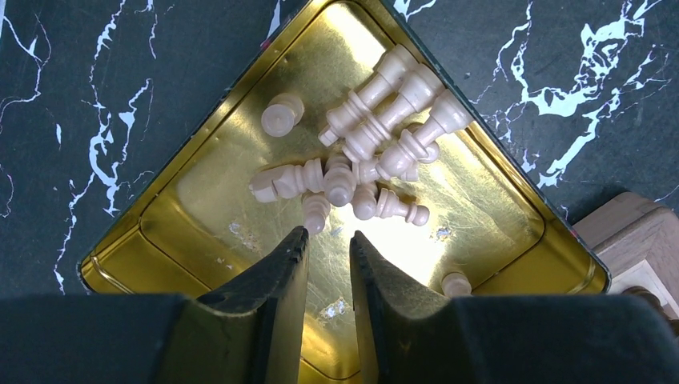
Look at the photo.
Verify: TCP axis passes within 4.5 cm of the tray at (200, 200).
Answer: no
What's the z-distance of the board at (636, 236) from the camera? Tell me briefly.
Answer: 16.9 cm, roughly.
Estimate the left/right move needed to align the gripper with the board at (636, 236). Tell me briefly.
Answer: About 15.3 cm to the right.
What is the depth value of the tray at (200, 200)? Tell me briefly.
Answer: Close to 18.9 cm.
